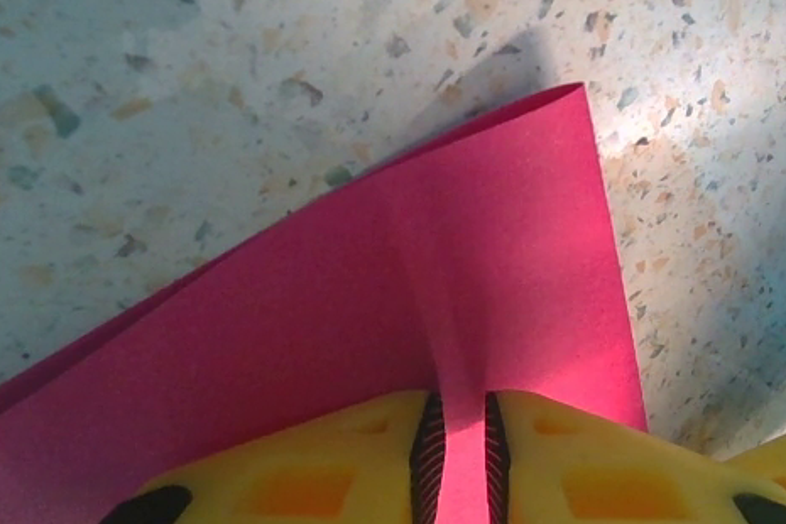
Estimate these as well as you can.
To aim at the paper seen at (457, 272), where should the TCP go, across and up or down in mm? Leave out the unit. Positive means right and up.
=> (-1, 24)
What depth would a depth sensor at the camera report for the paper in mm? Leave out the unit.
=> 83
